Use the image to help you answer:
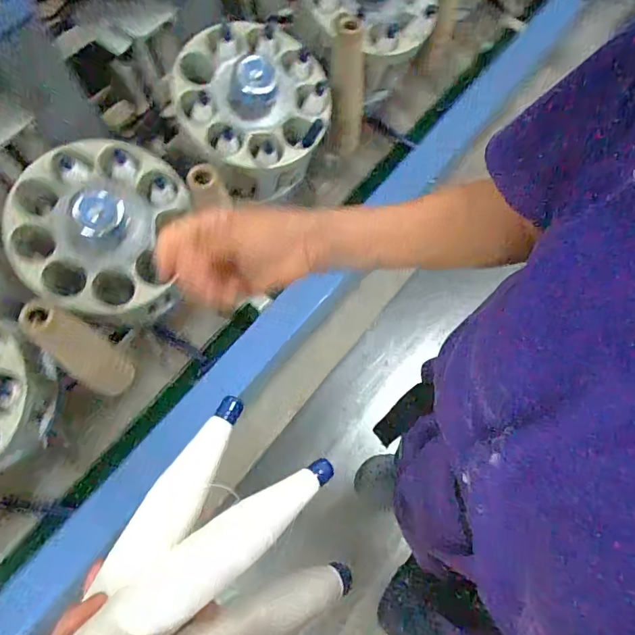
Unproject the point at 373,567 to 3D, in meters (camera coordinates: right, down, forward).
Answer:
(0.160, 0.718, 1.328)

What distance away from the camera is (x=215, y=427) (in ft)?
1.146

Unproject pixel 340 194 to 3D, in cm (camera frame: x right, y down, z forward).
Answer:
(7.4, -40.3, 152.1)

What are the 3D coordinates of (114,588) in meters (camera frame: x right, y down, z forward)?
(-0.119, 0.160, 0.272)

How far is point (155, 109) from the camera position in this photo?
2.875 feet

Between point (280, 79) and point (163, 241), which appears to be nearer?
point (163, 241)

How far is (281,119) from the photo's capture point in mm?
721

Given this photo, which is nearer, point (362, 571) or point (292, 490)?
point (292, 490)

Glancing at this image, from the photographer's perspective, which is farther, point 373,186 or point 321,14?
point 373,186

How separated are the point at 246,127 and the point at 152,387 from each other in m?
0.699

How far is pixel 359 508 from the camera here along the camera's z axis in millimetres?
1404

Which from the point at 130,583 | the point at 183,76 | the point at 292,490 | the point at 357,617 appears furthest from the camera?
the point at 357,617

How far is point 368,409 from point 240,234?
1177mm

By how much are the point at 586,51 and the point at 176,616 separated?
2.382 m

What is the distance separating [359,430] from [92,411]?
0.787m

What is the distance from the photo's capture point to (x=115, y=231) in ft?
2.034

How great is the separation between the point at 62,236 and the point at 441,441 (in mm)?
560

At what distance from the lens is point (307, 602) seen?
333 mm

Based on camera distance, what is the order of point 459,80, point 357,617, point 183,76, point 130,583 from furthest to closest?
point 459,80 → point 357,617 → point 183,76 → point 130,583

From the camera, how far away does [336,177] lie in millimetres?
1445

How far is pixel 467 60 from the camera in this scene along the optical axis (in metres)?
1.388

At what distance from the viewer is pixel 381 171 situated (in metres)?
1.506

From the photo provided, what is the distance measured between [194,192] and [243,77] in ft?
0.583
